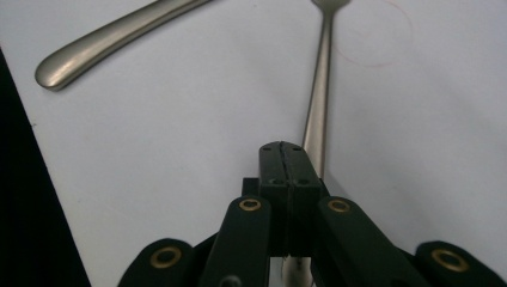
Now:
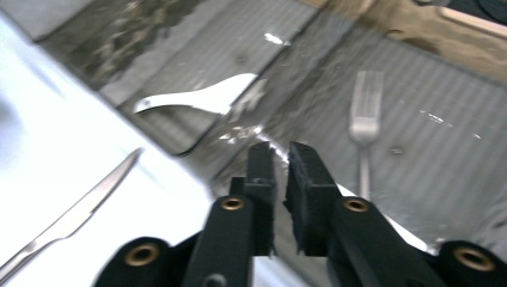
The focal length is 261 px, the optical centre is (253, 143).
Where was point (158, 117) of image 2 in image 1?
out of view
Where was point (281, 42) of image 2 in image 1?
out of view
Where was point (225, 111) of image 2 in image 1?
out of view
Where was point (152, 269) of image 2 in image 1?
on the gripper
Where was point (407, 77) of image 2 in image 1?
out of view
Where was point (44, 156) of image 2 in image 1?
out of view
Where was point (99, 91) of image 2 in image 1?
out of view
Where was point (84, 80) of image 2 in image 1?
out of view
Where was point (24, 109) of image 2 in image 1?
out of view
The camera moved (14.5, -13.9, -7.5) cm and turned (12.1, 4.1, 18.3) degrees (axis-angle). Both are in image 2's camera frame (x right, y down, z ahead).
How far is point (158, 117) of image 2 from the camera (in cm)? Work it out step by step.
Same point in image 1: out of view, so can't triangulate
Estimated depth ≈ 27.0 cm
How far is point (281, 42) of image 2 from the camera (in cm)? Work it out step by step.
Same point in image 1: out of view, so can't triangulate
Estimated depth ≈ 29.1 cm
